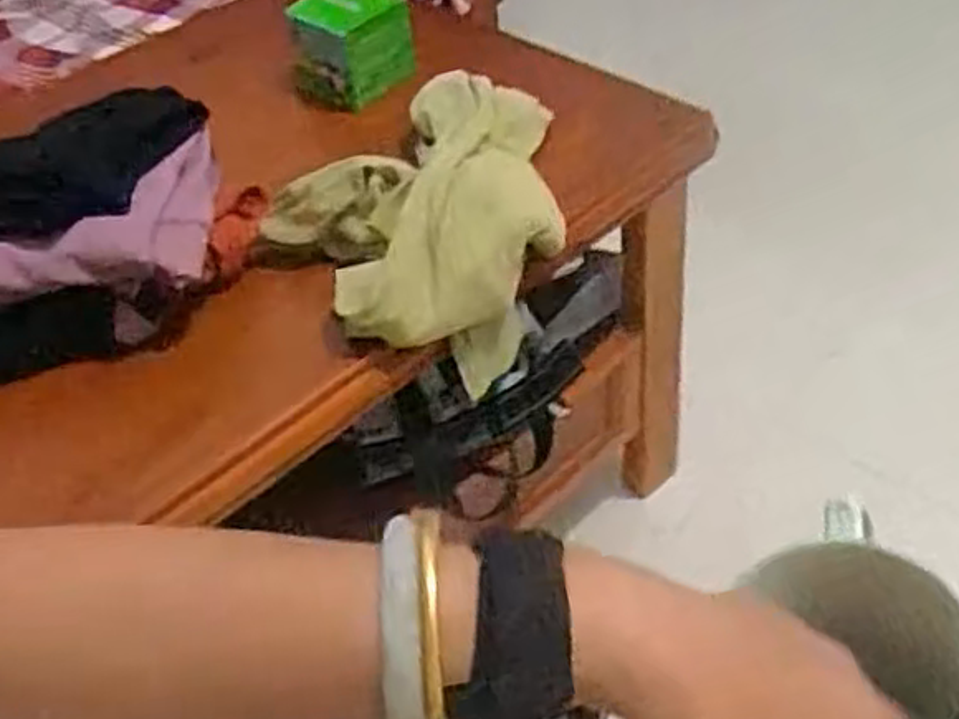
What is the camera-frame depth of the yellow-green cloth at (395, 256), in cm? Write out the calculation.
Opposite edges: (481, 74), (349, 340)
True size parallel to the image plane ≈ 25.5 cm
Apparent size = √((481 - 349)² + (340 - 74)²) = 297 px
Focal length ≈ 1060 px
Distance = focal length × true size / apparent size = 1060 × 25.5 / 297 = 91.0 cm
